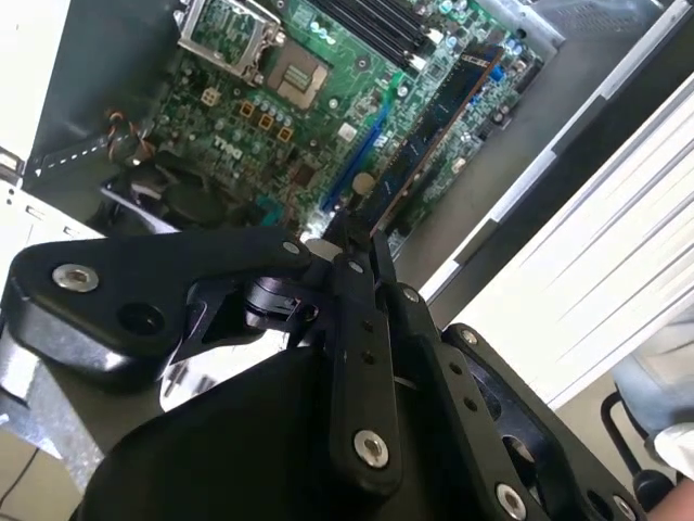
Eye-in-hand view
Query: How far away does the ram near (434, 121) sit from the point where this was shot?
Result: 14.9 cm.
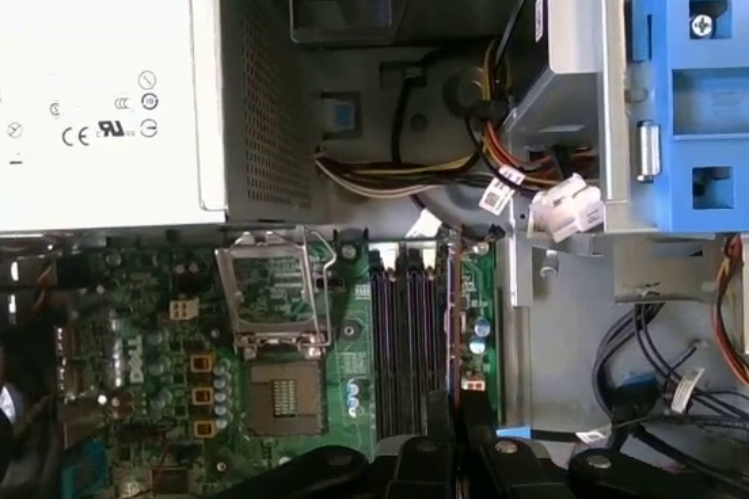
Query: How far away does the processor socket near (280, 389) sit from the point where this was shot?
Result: 29.7 cm.
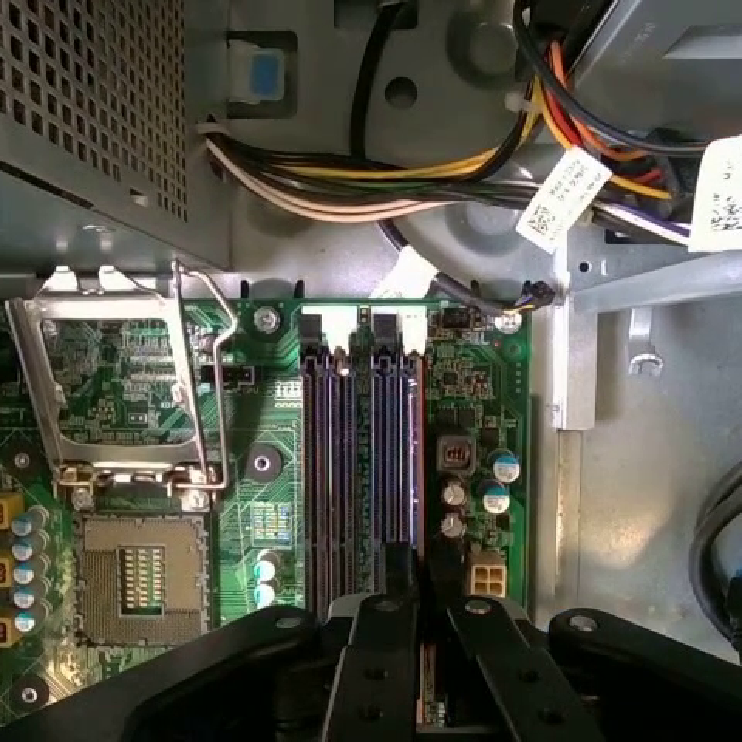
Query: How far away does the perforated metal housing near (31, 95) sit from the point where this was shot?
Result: 8.7 cm.
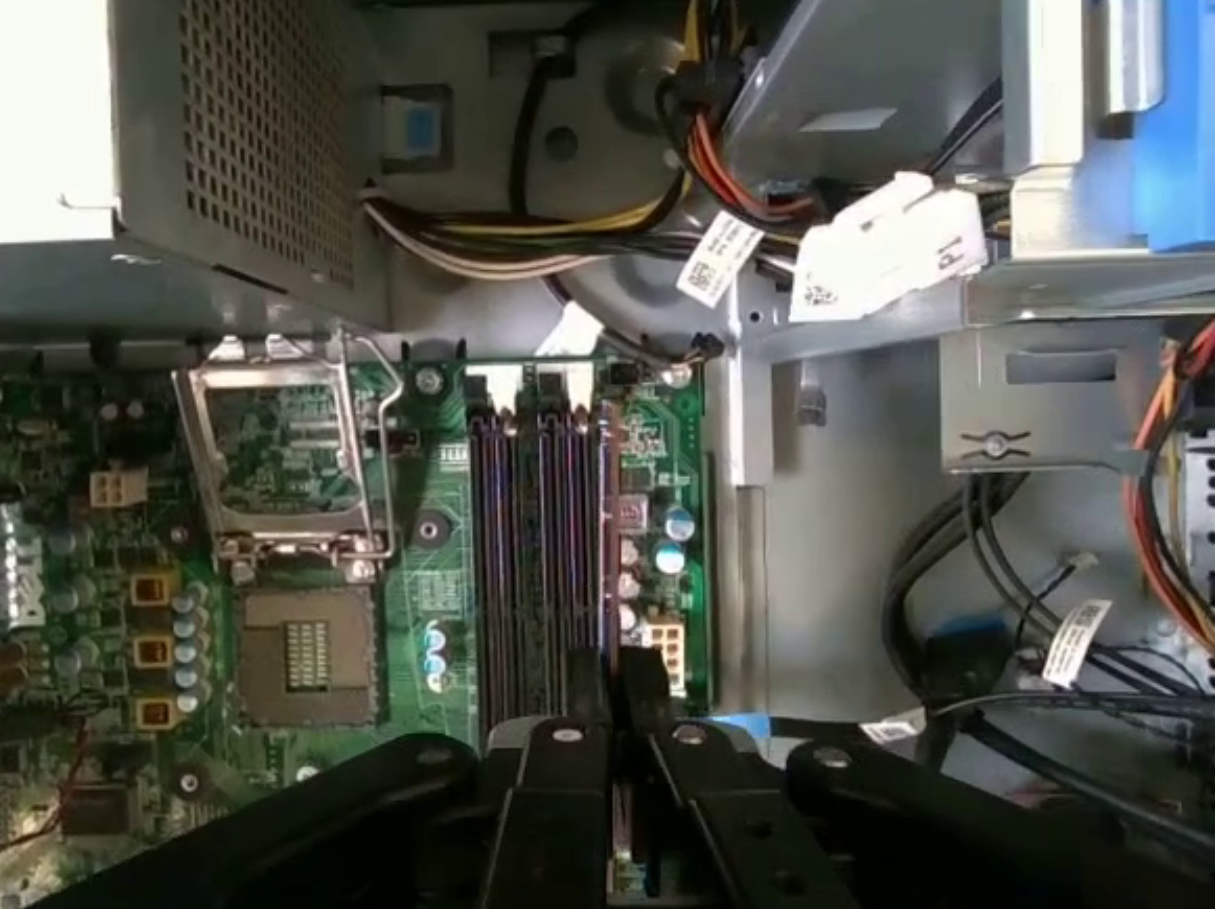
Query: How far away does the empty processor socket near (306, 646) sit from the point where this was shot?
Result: 24.4 cm.
